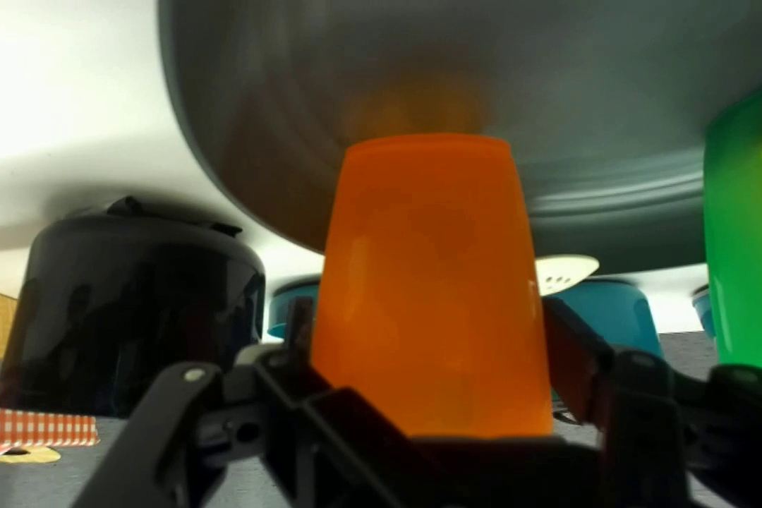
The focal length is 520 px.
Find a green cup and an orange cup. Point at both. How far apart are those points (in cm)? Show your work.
Green cup: at (741, 233), depth ≈ 14.7 cm
Orange cup: at (431, 282), depth ≈ 13.6 cm
Difference in the image plane ≈ 9.1 cm
Depth difference = 14.7 − 13.6 = 1.1 cm
Total distance = √(difference in the image plane² + depth difference²) = √(9.1² + 1.1²) = 9.2 cm
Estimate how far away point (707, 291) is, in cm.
38.9
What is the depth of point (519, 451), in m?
0.093
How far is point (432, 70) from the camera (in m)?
0.143
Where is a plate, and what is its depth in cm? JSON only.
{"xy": [265, 106], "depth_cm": 13.9}
